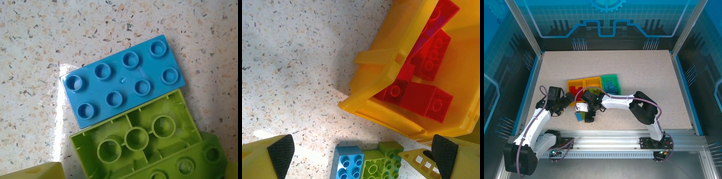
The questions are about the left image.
The blue brick located at <123, 80> is located 4.9 cm from the end effector's fingertips.
The upturned green brick located at <136, 139> is located 1.7 cm from the end effector's fingertips.
